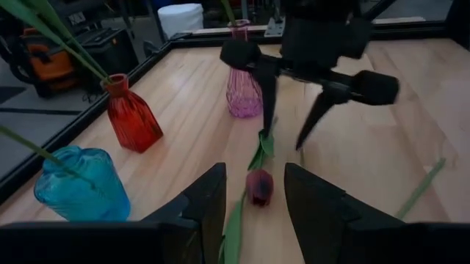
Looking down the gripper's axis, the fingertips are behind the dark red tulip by 129 mm.
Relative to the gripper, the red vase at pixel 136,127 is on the left.
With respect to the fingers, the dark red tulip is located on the right.
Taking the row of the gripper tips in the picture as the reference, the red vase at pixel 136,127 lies above it.
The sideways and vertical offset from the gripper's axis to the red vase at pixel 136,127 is 159 mm to the left and 55 mm down.
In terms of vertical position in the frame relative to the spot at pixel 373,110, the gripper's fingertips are further down.
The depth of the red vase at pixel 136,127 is 350 mm.
